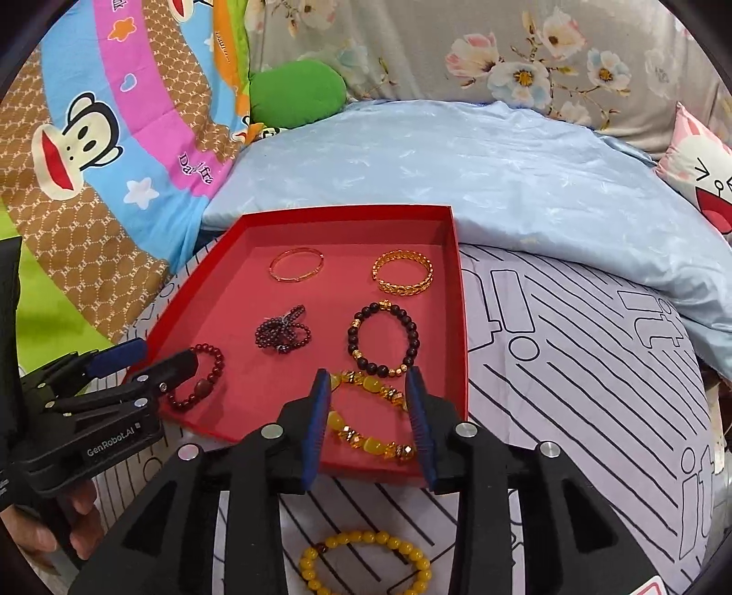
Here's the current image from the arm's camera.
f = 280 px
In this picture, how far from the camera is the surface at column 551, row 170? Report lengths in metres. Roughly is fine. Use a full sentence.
Measured from the camera, the surface at column 551, row 170 is 0.37 metres away.
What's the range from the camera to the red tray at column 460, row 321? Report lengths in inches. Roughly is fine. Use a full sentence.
The red tray at column 460, row 321 is at a depth of 7 inches.
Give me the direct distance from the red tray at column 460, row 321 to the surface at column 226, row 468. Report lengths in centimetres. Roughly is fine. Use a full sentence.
A straight line from the red tray at column 460, row 321 to the surface at column 226, row 468 would be 15 centimetres long.
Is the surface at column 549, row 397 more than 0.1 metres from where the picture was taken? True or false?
true
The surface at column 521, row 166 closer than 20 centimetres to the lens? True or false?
false
